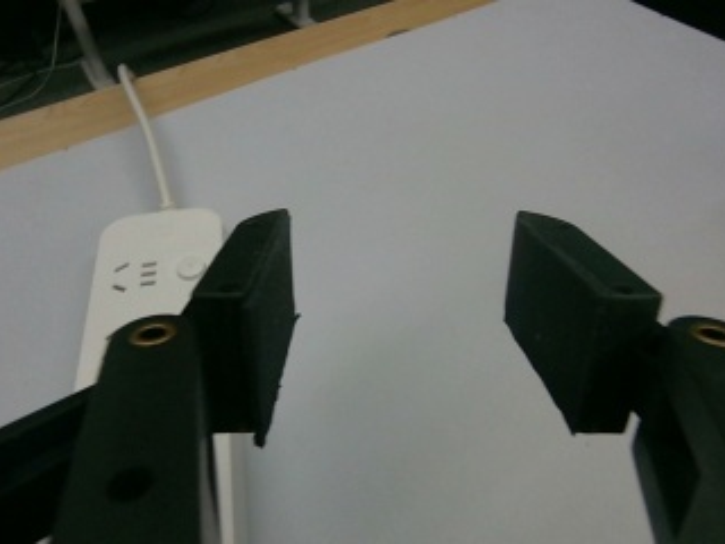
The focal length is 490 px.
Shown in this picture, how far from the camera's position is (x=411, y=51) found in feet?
1.602

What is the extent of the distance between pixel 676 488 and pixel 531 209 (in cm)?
29.7

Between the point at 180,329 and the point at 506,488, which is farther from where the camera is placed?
the point at 506,488

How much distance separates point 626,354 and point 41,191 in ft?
1.254

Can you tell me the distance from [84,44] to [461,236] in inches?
62.32

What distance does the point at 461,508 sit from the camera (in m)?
0.221

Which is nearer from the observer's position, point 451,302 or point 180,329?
point 180,329

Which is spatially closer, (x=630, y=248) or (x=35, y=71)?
(x=630, y=248)

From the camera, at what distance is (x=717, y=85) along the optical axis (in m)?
0.456

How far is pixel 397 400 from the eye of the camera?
0.254 meters

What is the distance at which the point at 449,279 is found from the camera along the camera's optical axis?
304 millimetres

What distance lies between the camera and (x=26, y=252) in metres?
0.308

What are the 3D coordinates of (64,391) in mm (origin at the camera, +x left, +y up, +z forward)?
(152, -61, 250)

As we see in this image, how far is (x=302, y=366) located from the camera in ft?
0.871

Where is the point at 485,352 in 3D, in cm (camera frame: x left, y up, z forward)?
(-6.9, -4.5, 27.2)

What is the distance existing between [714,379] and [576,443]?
19.8 centimetres

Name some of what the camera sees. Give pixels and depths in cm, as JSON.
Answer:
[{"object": "strip", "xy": [141, 282], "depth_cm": 25.6}]

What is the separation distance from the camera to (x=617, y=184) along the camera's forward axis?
0.365 metres
